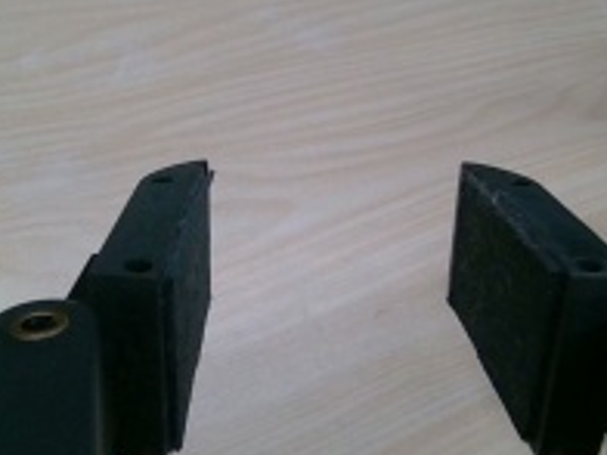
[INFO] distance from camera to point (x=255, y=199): 27.9 cm
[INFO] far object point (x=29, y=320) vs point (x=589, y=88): Point (x=589, y=88)
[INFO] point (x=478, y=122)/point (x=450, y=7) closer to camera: Point (x=478, y=122)
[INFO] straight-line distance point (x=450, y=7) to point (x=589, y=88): 9.8 cm
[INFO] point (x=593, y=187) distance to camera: 34.2 cm
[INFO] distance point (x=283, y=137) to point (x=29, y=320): 24.0 cm
